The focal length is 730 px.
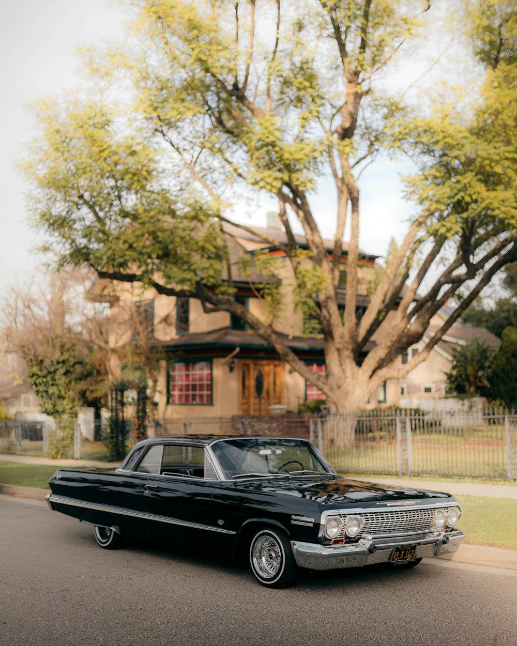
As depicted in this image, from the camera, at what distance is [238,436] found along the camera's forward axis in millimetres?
8164

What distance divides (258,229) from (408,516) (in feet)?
104

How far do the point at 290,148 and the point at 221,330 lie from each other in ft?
41.2

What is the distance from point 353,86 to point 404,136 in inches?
111

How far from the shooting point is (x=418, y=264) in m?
22.8

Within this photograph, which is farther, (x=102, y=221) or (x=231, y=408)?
(x=231, y=408)

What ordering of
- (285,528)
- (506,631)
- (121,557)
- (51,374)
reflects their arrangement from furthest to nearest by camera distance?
(51,374), (121,557), (285,528), (506,631)

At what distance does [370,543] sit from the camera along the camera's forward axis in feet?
21.3

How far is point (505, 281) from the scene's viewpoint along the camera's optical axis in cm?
6031

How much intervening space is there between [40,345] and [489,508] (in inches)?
901

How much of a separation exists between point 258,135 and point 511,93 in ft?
20.9

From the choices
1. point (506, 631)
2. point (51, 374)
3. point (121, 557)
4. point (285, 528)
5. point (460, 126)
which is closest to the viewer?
point (506, 631)

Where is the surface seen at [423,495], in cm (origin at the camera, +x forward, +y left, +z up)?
(741, -166, -174)

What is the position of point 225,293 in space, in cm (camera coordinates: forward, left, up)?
(2205, 99, 89)

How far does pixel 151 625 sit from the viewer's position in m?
5.70

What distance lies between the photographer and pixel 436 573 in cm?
761

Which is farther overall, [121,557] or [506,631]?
[121,557]

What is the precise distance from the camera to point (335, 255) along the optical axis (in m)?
22.5

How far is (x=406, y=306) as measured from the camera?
21.7 m

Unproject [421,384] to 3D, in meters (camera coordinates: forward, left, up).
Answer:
(51.00, -11.32, -4.29)

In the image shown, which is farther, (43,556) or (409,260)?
(409,260)

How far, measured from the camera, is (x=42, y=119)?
2056 cm

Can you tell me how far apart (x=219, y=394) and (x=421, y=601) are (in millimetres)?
22545
